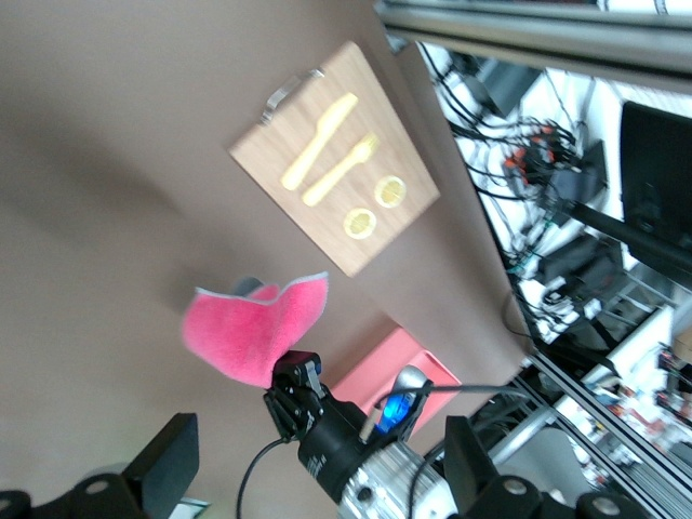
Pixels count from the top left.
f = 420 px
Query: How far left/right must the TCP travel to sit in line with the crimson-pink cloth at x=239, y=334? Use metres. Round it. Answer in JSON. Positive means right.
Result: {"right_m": -0.12}
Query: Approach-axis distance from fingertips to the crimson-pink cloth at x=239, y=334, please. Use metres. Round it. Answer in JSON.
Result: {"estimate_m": 0.32}
